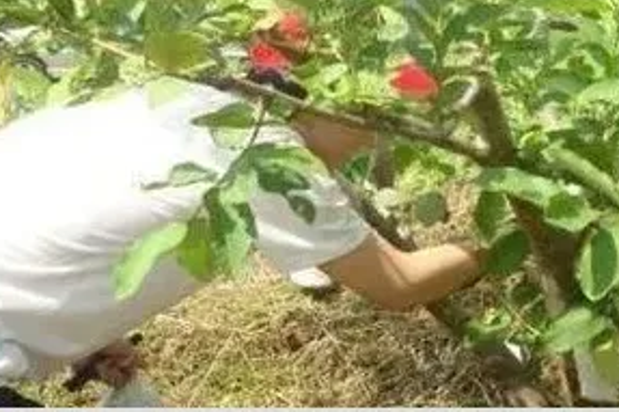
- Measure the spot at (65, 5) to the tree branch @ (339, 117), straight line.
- 1.3 feet.
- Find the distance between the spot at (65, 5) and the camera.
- 10.8 feet.
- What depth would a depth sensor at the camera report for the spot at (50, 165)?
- 11.9 feet.
